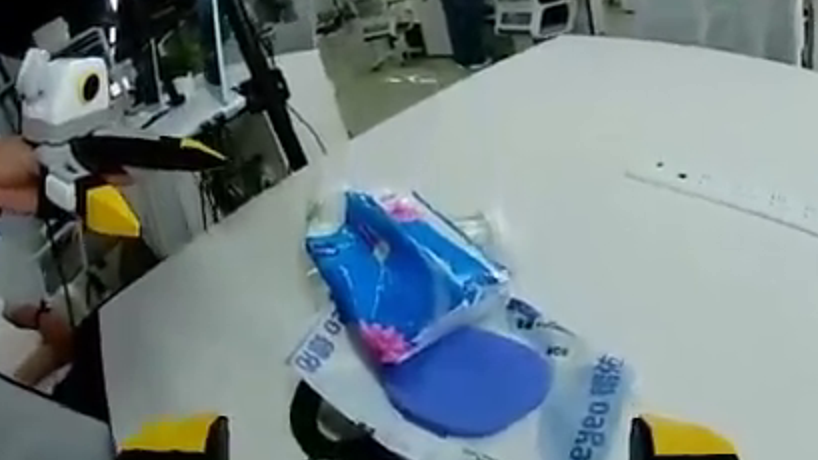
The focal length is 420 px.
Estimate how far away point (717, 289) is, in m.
0.27
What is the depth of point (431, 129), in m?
0.66
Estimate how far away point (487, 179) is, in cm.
49.0
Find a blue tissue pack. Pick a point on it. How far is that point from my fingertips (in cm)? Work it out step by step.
Where the fingertips would meet: at (454, 405), depth ≈ 12.8 cm
Blue tissue pack: at (409, 281), depth ≈ 28.3 cm
Ahead = object depth - fingertip depth = 28.3 - 12.8 = 15.5 cm
Right of the fingertips ≈ -1.8 cm
Down from the fingertips ≈ -2.3 cm
Distance = √(ahead² + right² + down²) = √(15.5² + (-1.8)² + (-2.3)²) = 15.8 cm
